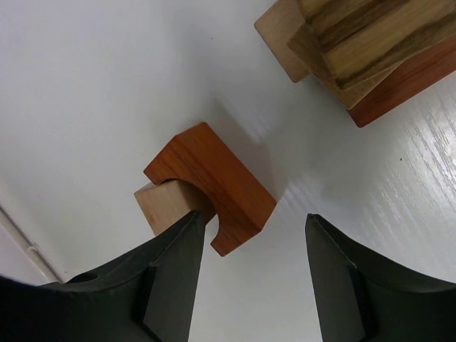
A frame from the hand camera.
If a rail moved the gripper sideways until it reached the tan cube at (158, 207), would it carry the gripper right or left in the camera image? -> left
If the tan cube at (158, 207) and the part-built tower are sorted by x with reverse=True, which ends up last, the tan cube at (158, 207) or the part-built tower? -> the tan cube
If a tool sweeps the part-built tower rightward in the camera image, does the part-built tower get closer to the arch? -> no
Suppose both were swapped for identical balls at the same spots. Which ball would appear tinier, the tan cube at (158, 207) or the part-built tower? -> the tan cube
